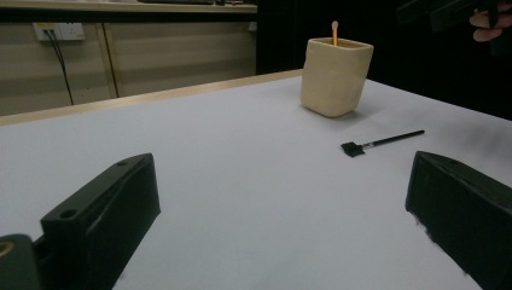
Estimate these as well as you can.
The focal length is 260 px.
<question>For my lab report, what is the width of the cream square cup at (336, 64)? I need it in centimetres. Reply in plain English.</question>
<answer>To fit around the cream square cup at (336, 64), the fingers should spread 9.7 centimetres.</answer>
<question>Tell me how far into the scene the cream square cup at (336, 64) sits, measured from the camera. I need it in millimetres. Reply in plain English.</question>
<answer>From the viewpoint of this photo, the cream square cup at (336, 64) is 380 millimetres away.</answer>
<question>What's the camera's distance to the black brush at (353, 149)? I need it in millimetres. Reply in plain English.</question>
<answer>From where the picture was taken, the black brush at (353, 149) is about 337 millimetres away.</answer>
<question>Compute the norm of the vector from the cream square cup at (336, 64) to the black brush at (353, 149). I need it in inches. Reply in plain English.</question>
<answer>The vector from the cream square cup at (336, 64) to the black brush at (353, 149) has a length of 5.1 inches.</answer>
